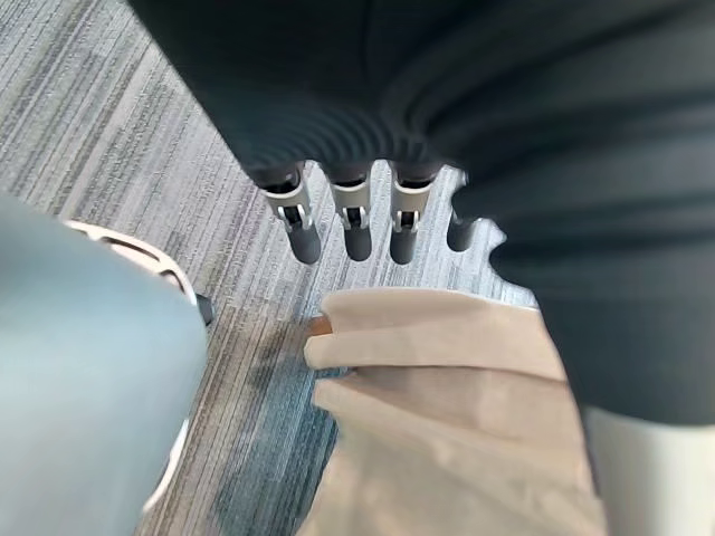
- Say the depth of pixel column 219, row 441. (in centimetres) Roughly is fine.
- 56 centimetres, roughly.
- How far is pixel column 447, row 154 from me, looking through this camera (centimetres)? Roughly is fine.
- Pixel column 447, row 154 sits about 7 centimetres away.
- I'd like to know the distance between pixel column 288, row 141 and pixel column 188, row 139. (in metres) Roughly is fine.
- roughly 0.60 metres
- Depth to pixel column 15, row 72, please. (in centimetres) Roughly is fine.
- Roughly 48 centimetres.
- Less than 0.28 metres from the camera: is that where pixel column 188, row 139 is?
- nope
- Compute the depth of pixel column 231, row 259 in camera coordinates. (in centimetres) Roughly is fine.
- Around 59 centimetres.
